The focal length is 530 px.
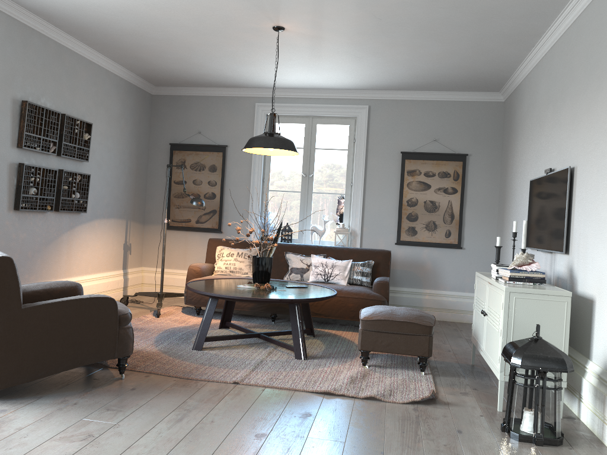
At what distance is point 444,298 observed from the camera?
6.31 metres

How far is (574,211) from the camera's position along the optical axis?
357 centimetres

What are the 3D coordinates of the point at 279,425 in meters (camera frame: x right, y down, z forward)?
(-0.13, 1.06, 2.76)

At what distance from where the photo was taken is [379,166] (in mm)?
6473

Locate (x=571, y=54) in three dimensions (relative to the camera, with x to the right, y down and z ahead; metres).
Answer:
(1.96, -1.24, 3.86)

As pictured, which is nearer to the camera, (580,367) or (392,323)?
(580,367)

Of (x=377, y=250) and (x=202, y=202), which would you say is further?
(x=377, y=250)

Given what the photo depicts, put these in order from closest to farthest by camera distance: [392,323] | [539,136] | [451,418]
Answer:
1. [451,418]
2. [392,323]
3. [539,136]

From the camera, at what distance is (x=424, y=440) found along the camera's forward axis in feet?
8.78

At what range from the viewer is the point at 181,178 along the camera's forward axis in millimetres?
6865

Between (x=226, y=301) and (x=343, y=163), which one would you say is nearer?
(x=226, y=301)

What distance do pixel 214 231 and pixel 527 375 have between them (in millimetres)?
4698

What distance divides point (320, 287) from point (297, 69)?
2445 millimetres

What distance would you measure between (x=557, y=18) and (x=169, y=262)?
515cm

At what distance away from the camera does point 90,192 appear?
5707 mm

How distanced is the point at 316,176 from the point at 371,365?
10.4ft

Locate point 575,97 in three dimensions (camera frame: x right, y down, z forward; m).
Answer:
(1.91, -0.89, 3.69)

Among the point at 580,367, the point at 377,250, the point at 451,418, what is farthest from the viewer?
the point at 377,250

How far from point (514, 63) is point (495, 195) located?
170 centimetres

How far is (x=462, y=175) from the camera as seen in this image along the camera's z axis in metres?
6.27

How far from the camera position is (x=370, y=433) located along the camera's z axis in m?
2.73

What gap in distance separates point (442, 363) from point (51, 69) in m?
4.41

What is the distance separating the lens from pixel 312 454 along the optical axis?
243 centimetres
